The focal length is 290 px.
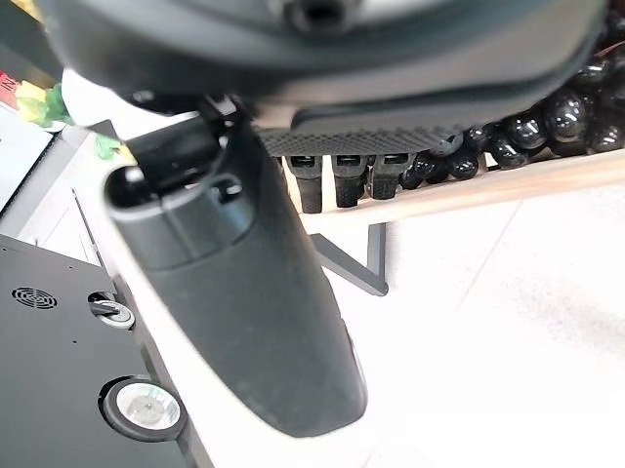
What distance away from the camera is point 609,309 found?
35.6cm

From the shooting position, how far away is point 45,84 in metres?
0.163

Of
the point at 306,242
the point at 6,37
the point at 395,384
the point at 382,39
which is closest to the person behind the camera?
the point at 382,39

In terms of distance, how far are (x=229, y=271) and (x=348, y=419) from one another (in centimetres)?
5.8

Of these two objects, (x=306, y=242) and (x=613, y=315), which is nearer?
(x=306, y=242)

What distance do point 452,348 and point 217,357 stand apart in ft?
1.522

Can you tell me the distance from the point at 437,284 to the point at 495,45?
19.39 inches

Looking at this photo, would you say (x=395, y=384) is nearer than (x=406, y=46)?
No

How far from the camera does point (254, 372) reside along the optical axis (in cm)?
6.6

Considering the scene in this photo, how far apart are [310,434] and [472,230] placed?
49.3 cm

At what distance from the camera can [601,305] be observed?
363 mm

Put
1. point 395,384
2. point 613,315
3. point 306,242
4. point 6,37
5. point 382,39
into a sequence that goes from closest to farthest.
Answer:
1. point 382,39
2. point 306,242
3. point 6,37
4. point 613,315
5. point 395,384

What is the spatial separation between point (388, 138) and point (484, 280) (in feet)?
1.499

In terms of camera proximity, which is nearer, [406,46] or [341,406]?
[406,46]

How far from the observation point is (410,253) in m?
0.531

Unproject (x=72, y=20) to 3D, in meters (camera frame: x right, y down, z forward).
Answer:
(-0.031, -0.029, 0.038)

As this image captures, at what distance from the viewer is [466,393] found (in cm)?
41.2

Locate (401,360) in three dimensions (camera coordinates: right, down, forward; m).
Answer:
(0.150, 0.190, 0.472)

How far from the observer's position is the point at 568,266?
396mm

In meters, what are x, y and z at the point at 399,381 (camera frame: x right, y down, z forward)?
(0.144, 0.220, 0.462)

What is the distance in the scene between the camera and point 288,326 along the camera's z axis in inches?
2.50

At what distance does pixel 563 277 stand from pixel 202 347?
1.631 ft

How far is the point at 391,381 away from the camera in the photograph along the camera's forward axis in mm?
469
